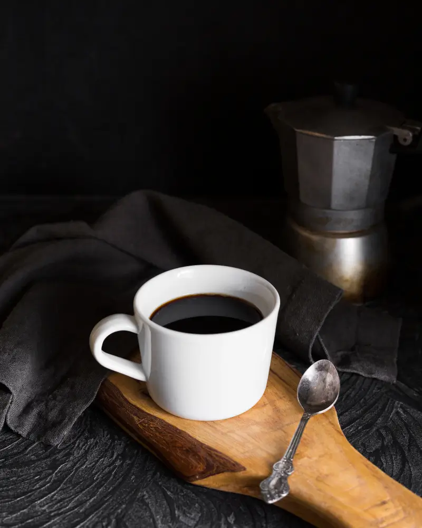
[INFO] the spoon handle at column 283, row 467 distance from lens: 52.9 cm
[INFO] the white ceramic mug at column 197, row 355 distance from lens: 53.9 cm
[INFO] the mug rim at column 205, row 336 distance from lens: 53.2 cm
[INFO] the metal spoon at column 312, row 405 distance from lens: 57.2 cm
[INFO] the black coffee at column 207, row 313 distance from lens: 58.7 cm
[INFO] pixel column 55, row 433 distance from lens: 58.0 cm
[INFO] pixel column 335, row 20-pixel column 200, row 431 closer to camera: Pixel column 200, row 431
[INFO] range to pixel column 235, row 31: 81.5 cm
